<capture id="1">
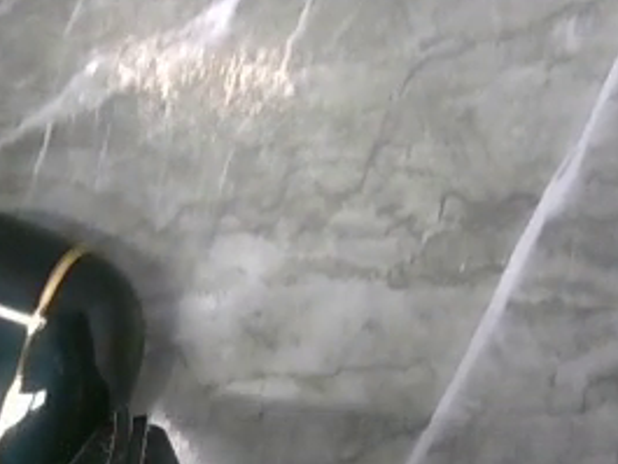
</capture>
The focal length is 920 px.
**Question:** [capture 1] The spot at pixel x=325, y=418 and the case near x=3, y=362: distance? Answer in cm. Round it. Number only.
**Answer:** 5

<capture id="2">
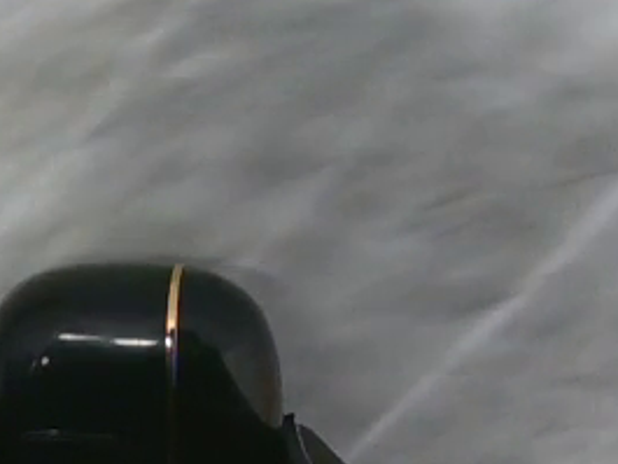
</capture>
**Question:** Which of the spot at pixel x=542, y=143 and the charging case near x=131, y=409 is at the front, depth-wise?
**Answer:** charging case near x=131, y=409

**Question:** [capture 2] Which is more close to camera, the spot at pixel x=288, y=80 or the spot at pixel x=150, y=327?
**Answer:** spot at pixel x=150, y=327

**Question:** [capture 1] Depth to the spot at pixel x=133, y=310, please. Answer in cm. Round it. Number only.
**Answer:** 15

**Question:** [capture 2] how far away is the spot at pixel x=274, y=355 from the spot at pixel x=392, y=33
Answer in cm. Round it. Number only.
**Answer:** 5

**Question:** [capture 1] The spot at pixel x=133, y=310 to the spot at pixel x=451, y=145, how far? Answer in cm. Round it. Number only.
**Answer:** 6

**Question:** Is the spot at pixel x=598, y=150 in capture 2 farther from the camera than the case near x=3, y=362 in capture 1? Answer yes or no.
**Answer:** Yes.

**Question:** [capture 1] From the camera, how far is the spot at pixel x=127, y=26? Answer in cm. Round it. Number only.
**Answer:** 15

